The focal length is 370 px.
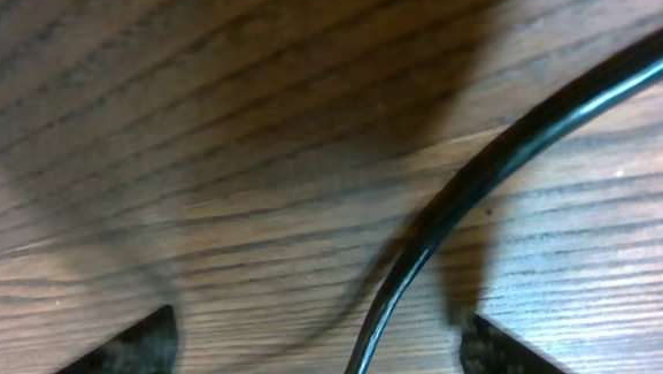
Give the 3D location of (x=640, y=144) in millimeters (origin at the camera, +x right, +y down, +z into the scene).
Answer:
(49, -7, 60)

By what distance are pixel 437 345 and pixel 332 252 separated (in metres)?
0.049

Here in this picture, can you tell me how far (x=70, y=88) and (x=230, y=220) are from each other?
0.120ft

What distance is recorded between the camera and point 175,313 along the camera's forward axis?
10.1 centimetres

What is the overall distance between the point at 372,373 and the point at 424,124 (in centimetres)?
9.2

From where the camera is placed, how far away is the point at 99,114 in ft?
0.210

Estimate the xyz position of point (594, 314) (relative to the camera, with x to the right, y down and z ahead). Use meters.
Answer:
(0.064, 0.031, 0.090)

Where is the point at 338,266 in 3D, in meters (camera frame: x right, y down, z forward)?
(0.002, 0.018, 0.086)

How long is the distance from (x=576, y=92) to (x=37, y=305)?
14.5cm

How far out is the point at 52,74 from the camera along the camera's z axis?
0.195ft

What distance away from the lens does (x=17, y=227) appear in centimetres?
8.5

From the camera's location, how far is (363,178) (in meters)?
0.069

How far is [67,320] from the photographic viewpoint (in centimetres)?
11.4

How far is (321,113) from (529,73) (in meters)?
0.031

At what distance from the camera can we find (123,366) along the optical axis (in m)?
0.068

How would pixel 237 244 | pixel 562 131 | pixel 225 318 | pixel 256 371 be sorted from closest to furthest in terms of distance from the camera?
pixel 562 131
pixel 237 244
pixel 225 318
pixel 256 371

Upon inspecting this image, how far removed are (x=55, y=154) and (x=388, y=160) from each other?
0.064m

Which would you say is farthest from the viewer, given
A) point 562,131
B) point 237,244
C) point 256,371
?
point 256,371

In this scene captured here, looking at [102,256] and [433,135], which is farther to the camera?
[102,256]

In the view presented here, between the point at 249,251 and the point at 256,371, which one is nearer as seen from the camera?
the point at 249,251

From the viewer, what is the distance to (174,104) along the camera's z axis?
0.062 metres

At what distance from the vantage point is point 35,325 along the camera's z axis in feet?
0.386
